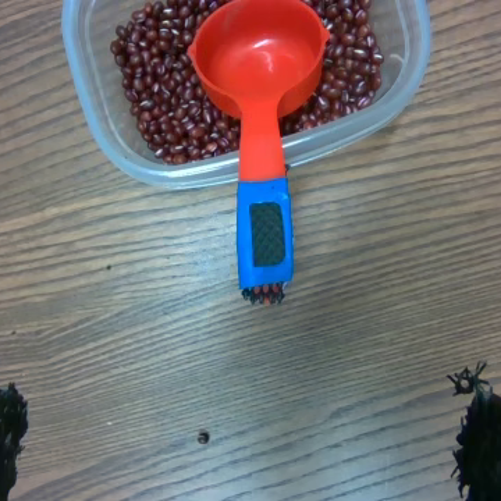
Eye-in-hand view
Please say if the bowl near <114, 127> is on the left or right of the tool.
Left.
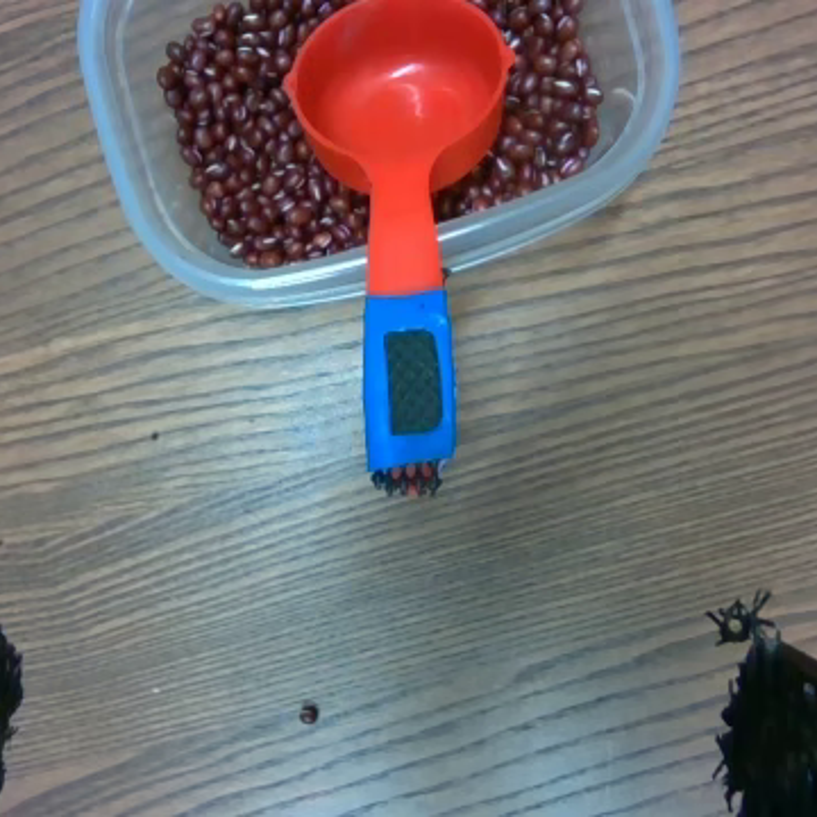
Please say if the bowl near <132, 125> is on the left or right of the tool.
Left.
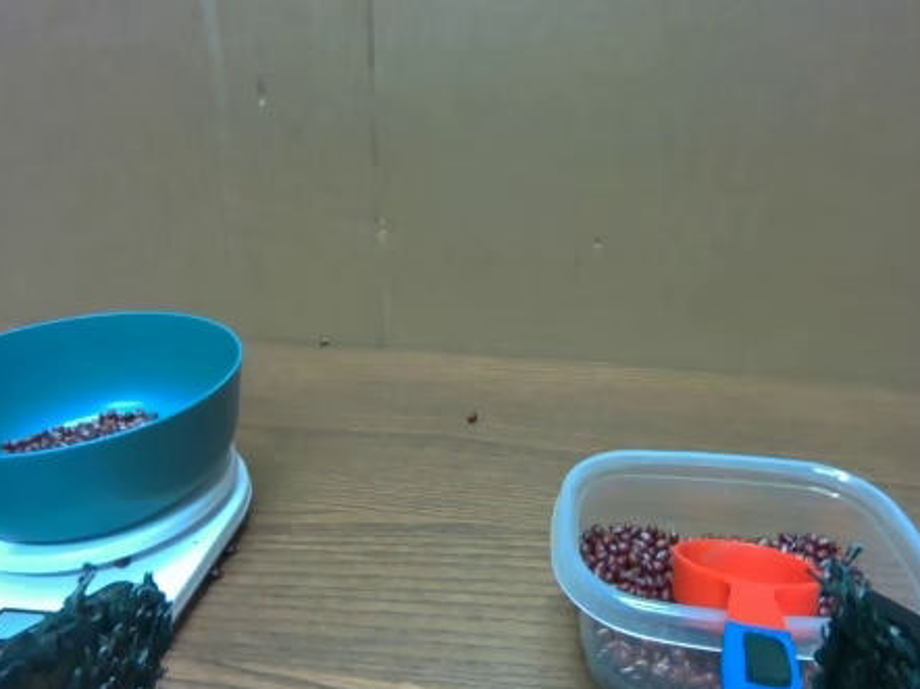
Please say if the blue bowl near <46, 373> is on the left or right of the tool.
Left.
